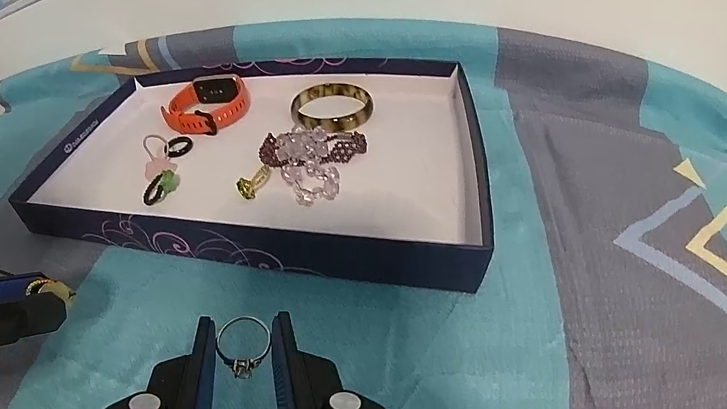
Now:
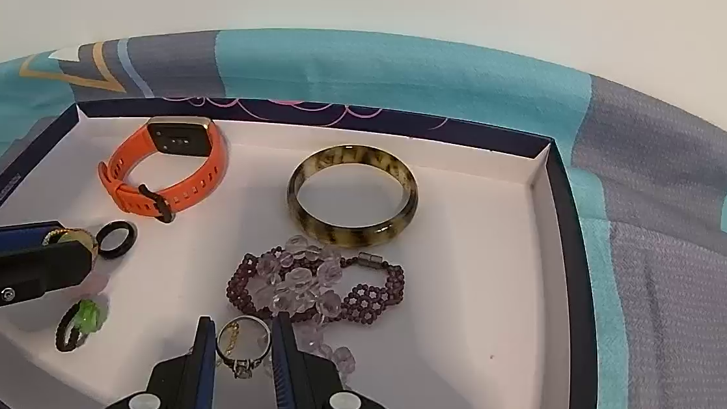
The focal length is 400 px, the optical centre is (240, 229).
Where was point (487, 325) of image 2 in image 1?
[422, 160]
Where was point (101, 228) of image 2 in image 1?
[168, 141]
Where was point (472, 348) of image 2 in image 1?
[413, 171]
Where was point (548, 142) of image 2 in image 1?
[457, 65]
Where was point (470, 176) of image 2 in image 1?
[408, 94]
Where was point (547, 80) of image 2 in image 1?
[463, 34]
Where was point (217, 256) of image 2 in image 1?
[249, 146]
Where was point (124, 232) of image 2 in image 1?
[184, 142]
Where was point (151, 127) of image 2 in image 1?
[196, 84]
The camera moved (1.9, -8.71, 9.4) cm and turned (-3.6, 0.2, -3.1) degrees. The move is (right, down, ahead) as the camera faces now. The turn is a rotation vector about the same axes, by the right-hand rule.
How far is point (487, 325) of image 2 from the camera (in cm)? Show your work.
Same point in image 1: (422, 160)
Lens distortion: too large to triangulate
Depth ≈ 12.9 cm
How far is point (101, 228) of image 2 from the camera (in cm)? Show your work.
Same point in image 1: (168, 141)
Lens distortion: small
Corrected for the turn = (168, 141) rotated by (3.6, -0.2, 3.1) degrees = (171, 110)
Disparity in y = 110 − 228 = -118 px
Pixels from centre = 110 − 229 = -119 px
Depth = (focal length × move down − pixels from centre × move ahead) ÷ disparity = (400 × (-8.71) − (-119) × 9.4) ÷ (-118) = (-3484 − (-1118.6)) ÷ (-118) = -2365.4 ÷ (-118) = 20.0 cm
